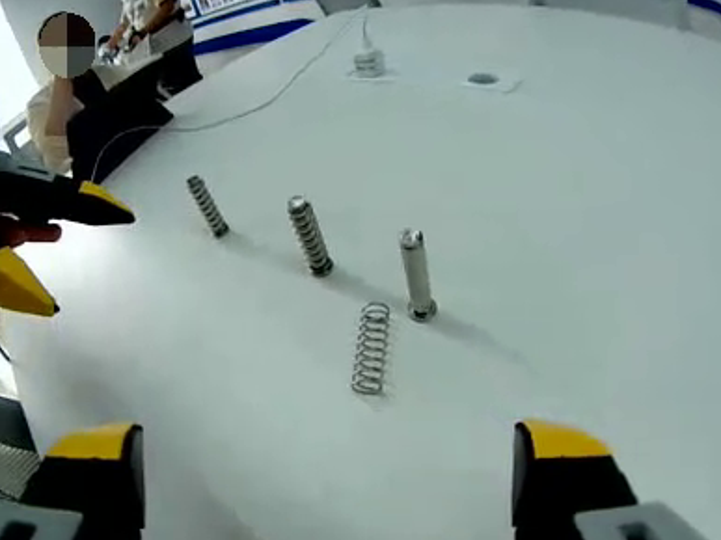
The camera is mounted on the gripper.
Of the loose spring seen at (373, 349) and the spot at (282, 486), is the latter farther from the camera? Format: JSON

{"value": false}

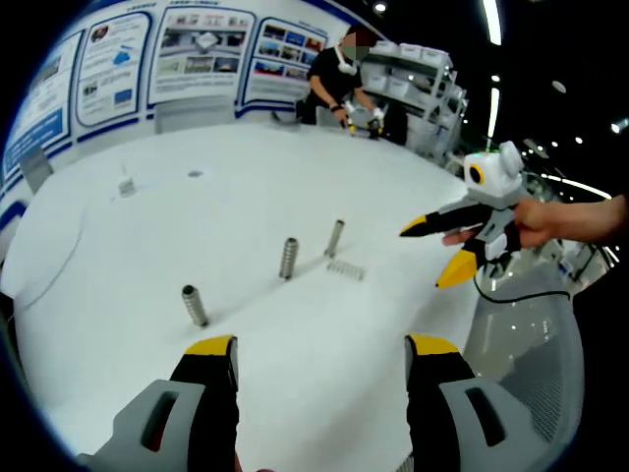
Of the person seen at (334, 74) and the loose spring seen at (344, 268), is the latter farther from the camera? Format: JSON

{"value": false}

